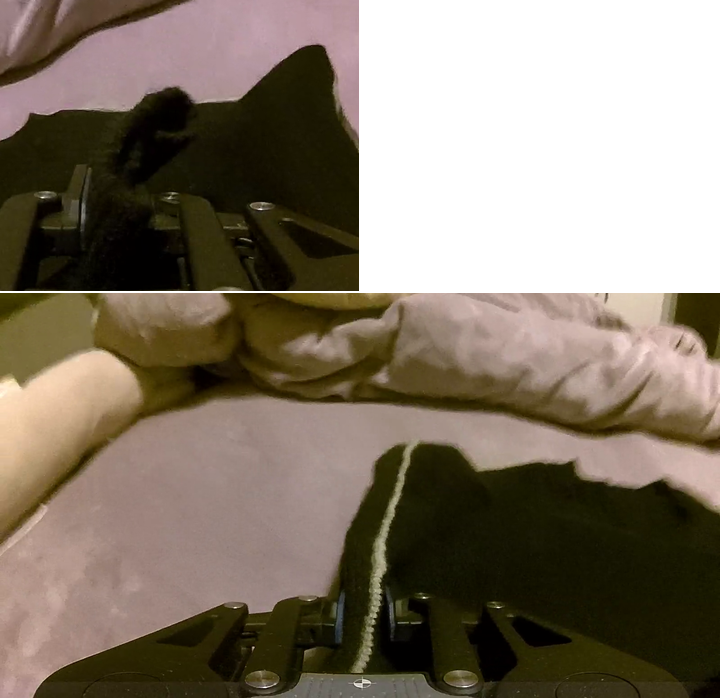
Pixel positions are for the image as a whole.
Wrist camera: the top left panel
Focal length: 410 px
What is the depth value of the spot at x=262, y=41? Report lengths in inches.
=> 13.9 in
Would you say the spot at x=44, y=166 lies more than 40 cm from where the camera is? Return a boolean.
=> false
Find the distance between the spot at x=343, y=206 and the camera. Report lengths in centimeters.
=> 18.1 cm
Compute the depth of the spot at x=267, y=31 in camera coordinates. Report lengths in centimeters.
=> 36.1 cm
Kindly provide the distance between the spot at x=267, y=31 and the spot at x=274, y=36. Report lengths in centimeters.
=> 1.2 cm
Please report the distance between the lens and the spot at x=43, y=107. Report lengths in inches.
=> 15.0 in
